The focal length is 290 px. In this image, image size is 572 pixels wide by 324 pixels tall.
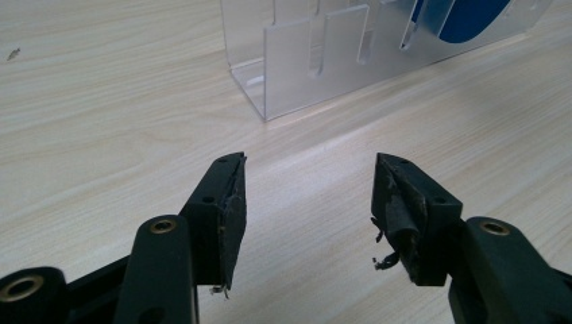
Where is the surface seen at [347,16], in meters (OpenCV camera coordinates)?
(0.035, -0.081, 0.162)

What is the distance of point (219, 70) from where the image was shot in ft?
0.747

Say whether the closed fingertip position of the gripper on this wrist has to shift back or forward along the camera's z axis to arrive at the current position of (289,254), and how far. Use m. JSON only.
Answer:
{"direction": "forward", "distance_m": 0.031}

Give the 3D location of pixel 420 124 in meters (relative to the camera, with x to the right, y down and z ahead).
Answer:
(0.095, -0.026, 0.204)

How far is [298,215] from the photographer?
15.7 cm

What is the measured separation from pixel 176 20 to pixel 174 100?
0.364ft

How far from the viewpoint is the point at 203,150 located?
7.10 inches

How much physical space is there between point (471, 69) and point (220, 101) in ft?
0.696

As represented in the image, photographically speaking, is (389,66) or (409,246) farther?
(389,66)

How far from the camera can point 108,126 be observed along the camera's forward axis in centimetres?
18.8

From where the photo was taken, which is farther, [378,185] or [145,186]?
[145,186]

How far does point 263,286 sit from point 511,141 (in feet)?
0.630

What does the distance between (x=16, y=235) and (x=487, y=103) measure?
309 millimetres

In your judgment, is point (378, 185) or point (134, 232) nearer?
point (378, 185)

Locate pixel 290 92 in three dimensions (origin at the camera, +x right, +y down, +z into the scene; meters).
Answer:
(0.004, -0.044, 0.185)

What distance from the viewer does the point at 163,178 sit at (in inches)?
6.56

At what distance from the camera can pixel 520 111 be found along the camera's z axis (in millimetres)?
219

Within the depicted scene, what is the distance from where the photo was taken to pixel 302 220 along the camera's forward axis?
155 millimetres

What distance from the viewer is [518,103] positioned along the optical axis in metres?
0.224

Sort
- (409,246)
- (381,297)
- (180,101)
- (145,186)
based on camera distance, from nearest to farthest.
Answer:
(409,246) → (381,297) → (145,186) → (180,101)

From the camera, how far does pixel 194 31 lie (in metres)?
0.260

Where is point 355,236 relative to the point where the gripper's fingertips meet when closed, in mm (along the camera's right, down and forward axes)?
(26, 32, 39)

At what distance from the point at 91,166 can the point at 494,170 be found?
0.245 meters

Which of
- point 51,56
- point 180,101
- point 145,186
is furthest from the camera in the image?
point 51,56

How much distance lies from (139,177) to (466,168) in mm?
198

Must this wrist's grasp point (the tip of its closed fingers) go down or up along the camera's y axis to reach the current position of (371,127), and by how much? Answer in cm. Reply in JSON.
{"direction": "up", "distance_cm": 3.0}

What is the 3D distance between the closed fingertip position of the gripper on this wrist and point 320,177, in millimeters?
61
